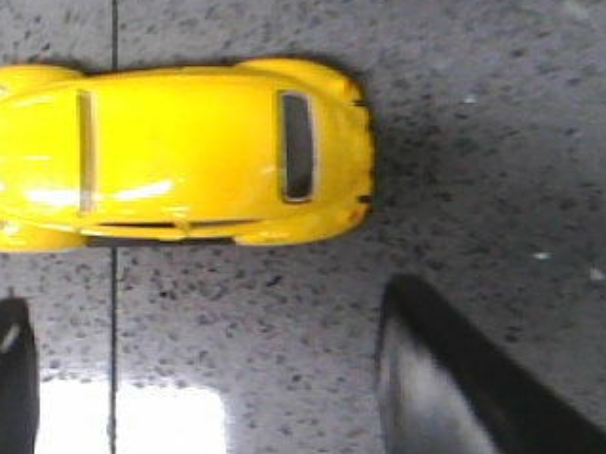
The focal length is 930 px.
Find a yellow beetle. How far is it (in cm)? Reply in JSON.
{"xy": [249, 152], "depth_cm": 21.6}
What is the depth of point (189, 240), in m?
0.230
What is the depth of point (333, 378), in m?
0.239
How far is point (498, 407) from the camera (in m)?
0.083
